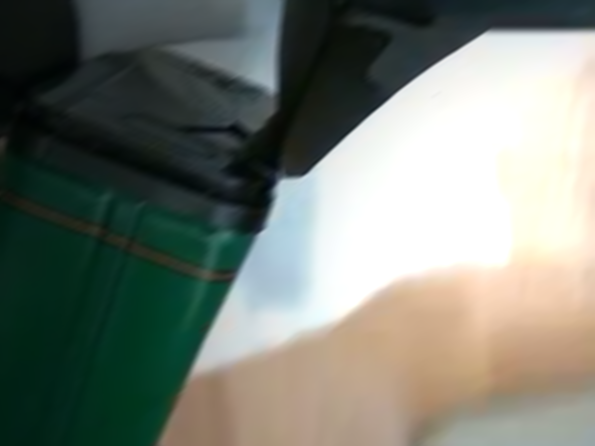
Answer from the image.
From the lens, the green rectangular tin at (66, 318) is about 0.07 m away.
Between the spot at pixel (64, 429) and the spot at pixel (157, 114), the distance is 0.04 m.
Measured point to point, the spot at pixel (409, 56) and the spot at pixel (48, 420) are 0.06 m apart.
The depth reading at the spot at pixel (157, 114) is 0.08 m.
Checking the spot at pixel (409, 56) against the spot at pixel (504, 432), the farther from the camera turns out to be the spot at pixel (504, 432).
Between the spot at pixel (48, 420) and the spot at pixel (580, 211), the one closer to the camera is the spot at pixel (48, 420).
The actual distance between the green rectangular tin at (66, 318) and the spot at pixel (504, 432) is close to 0.17 m.
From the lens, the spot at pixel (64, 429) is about 0.08 m away.
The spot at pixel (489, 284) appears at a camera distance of 0.21 m.
